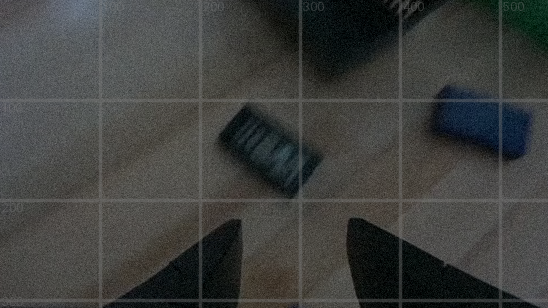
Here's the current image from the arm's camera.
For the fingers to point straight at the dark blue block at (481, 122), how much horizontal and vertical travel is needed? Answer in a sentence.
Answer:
Before approaching the dark blue block at (481, 122), the arm must first move 5.3 inches right and 0.1 inches up.
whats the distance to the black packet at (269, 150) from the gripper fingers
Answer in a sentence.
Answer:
The black packet at (269, 150) sits 4.9 inches from the gripper's fingertips.
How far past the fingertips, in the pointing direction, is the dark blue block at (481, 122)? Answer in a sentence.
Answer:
The along-axis distance from the fingertips to the dark blue block at (481, 122) works out to 5.6 inches.
